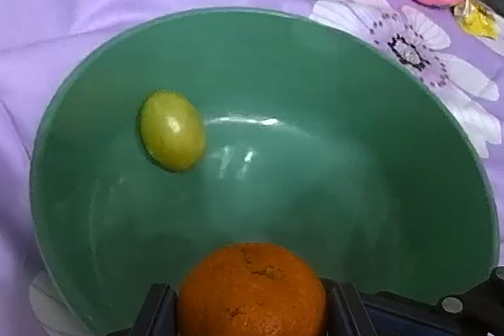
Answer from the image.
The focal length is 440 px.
Q1. If you slide a card upward over the picture from the bottom, which of the round orange fruit at <252, 313> or the small yellow-green fruit at <173, 131> disappears later?
A1. the small yellow-green fruit

Q2. If the small yellow-green fruit at <173, 131> tows the round orange fruit at <252, 313> behind it, which way is the pair heading in the image, right or left?
A2. left

Q3. If this photo were rotated 90 degrees counterclockwise, would the round orange fruit at <252, 313> be above or below the small yellow-green fruit at <173, 131>?
A3. above

Q4. To push the green plastic bowl at <401, 93> off the farther of the photo's left and right edges, which side of it do I poke, right or left?
A4. right

Q5. If this scene were split into depth-ordered layers for compositing, would the layer for the round orange fruit at <252, 313> sit below the layer for the small yellow-green fruit at <173, 131>?
A5. no

Q6. Say someone nudges the green plastic bowl at <401, 93> straight toward the middle of the picture. Would it slide right or left?
A6. left

